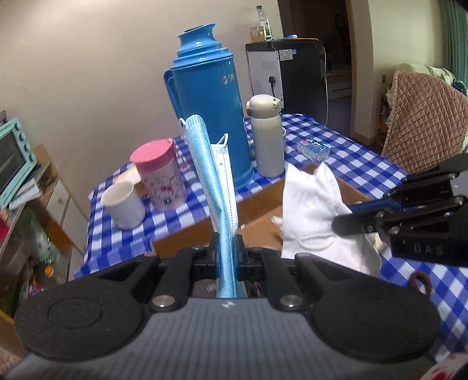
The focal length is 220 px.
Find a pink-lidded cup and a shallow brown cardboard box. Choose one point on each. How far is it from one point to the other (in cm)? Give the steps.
Pink-lidded cup: pixel (155, 160), depth: about 40.1 cm
Shallow brown cardboard box: pixel (256, 211), depth: about 39.4 cm
Difference across the image: about 21.3 cm
Depth difference = 40.1 - 39.4 = 0.7 cm
Distance = sqrt(difference across the image^2 + depth difference^2) = sqrt(21.3^2 + 0.7^2) = 21.3 cm
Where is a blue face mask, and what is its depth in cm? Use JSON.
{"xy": [210, 157], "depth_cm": 16.2}
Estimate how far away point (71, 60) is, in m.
0.716
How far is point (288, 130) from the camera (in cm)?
69.5
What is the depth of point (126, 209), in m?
0.413
